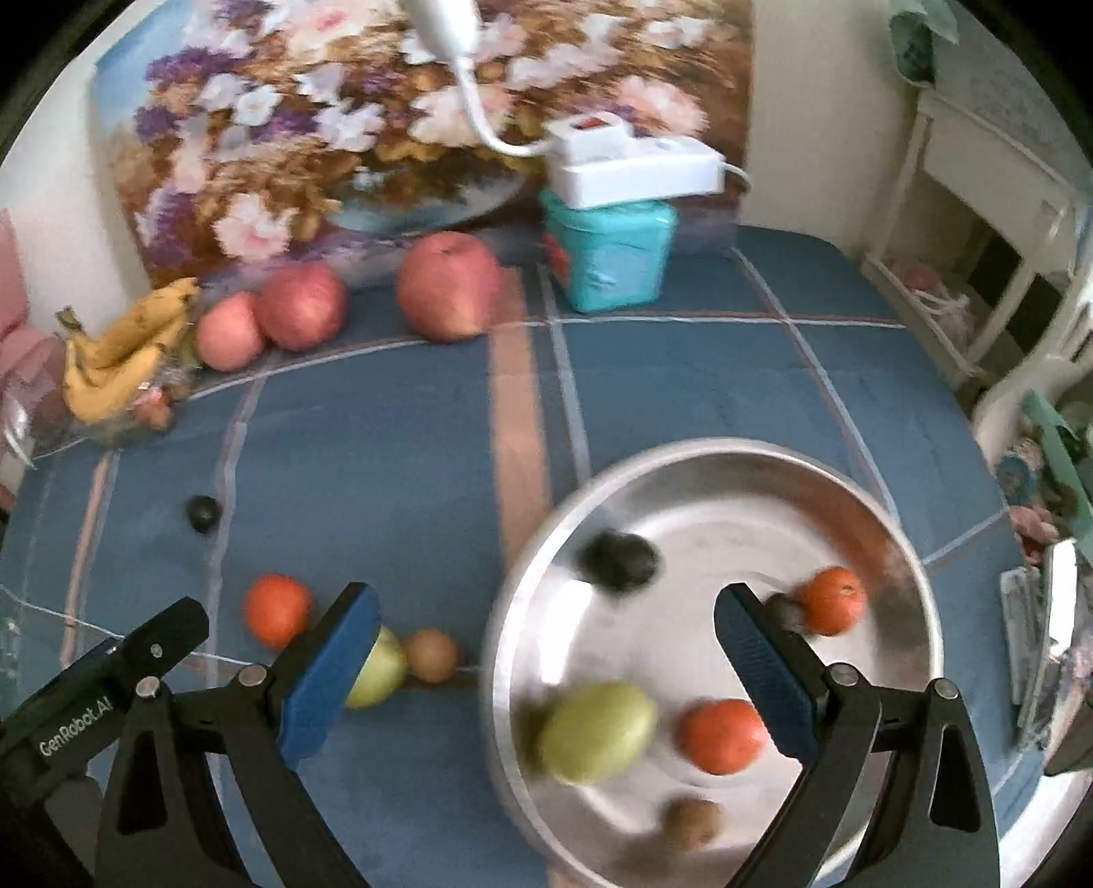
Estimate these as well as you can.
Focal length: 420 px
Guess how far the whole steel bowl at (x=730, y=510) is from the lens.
Around 0.210 metres
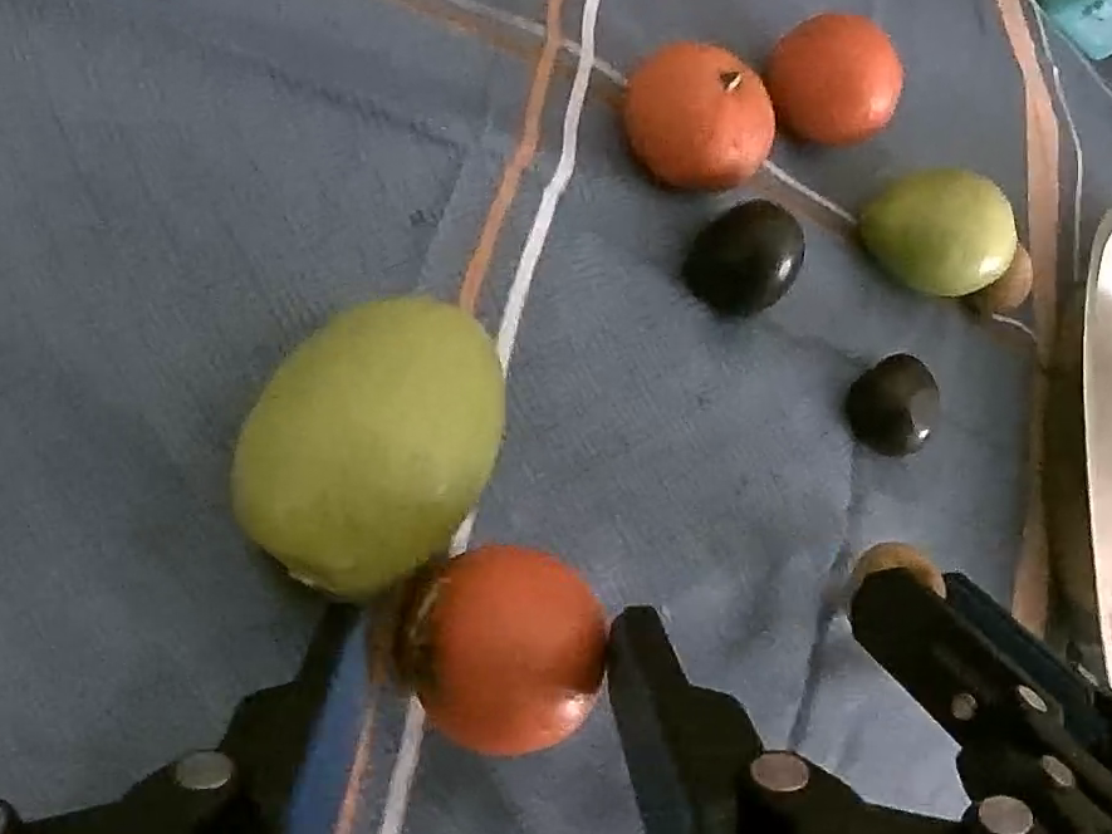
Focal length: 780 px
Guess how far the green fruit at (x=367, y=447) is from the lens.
Around 0.111 metres
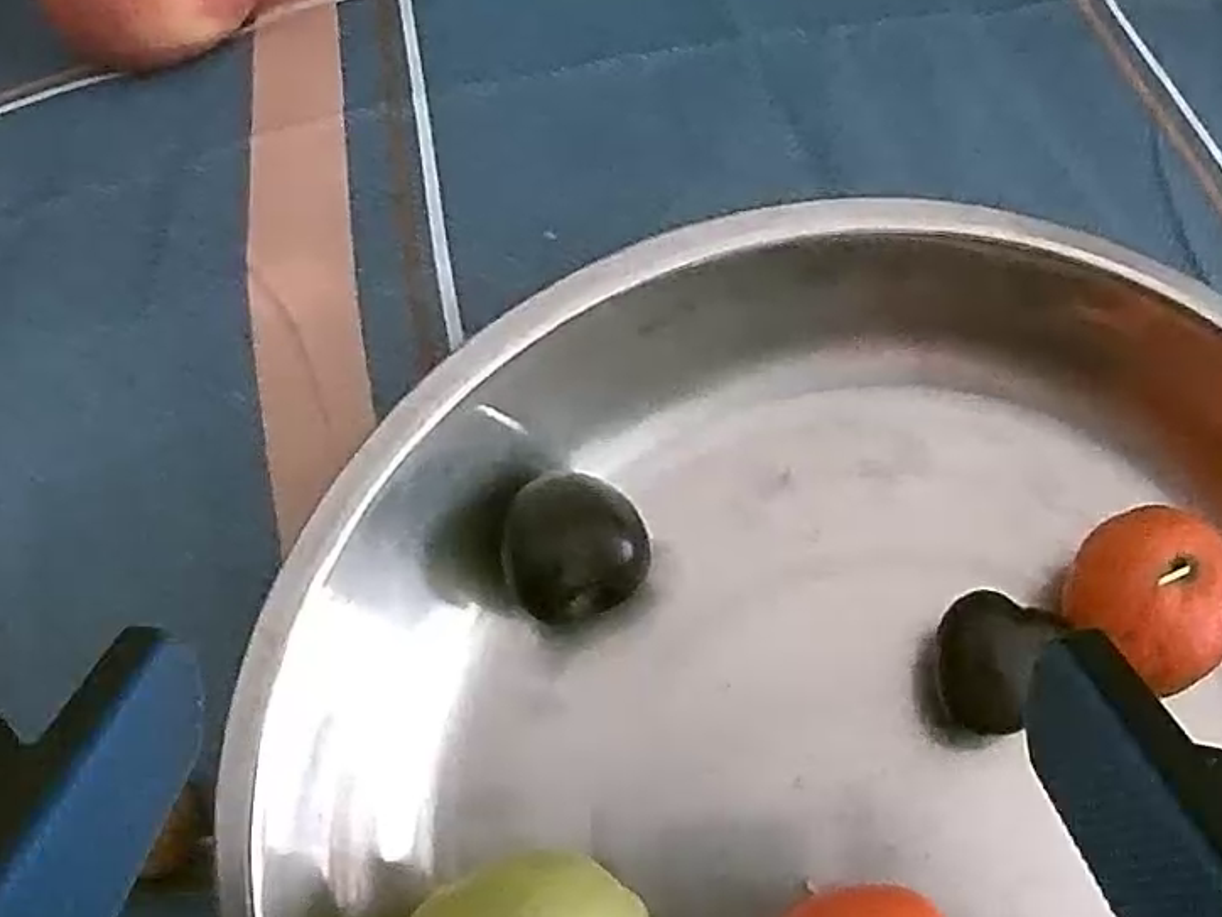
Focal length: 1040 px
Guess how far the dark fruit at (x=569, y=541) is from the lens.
Around 0.186 metres
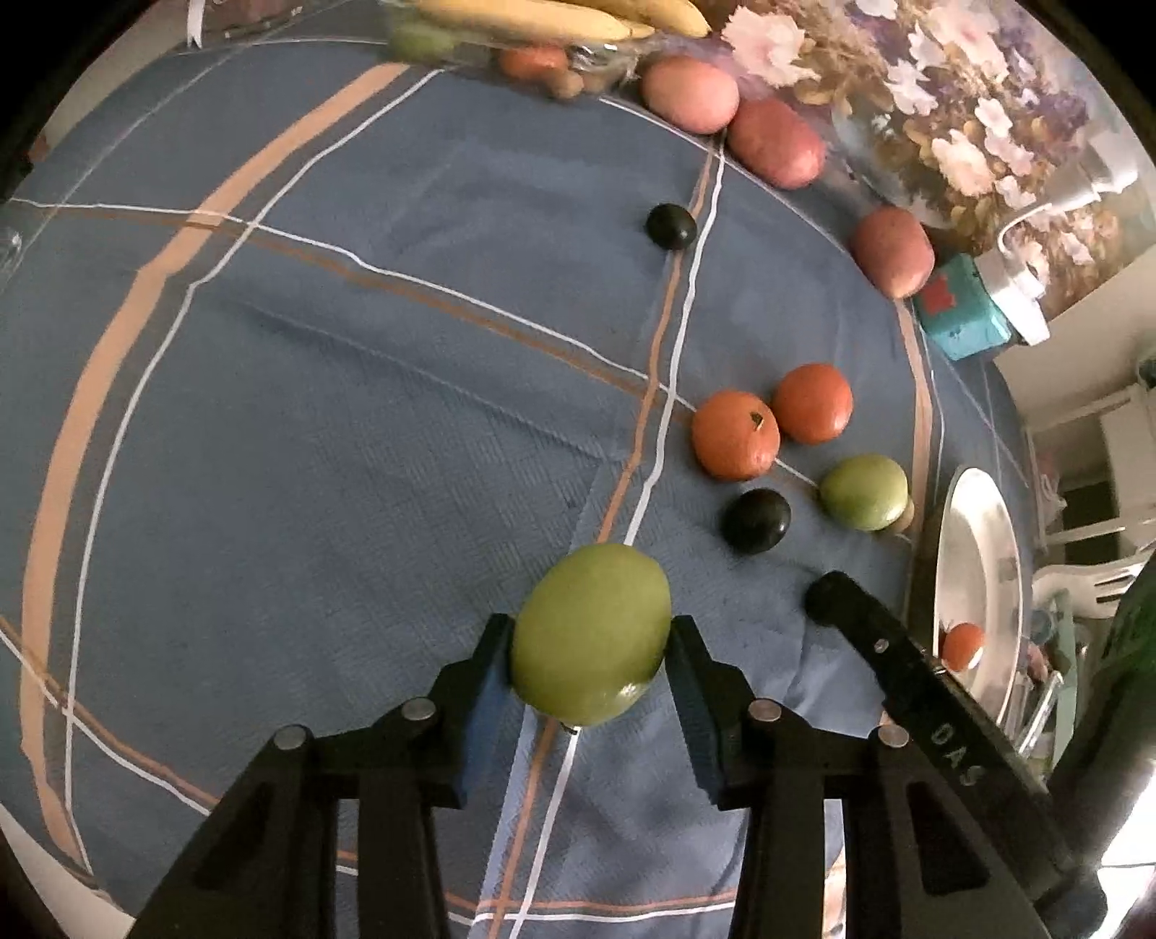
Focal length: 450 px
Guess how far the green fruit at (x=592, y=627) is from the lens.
Around 0.099 metres
